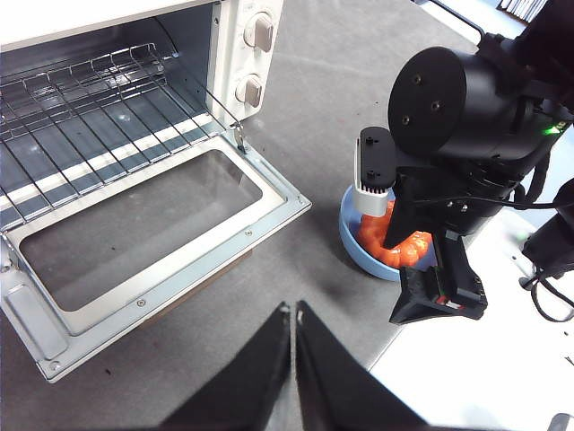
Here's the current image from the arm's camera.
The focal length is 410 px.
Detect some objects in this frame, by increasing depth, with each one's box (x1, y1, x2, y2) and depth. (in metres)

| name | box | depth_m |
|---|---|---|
| white toaster oven | [0, 0, 310, 383] | 0.441 |
| orange tomato | [357, 201, 431, 268] | 0.448 |
| blue bowl | [339, 186, 437, 281] | 0.479 |

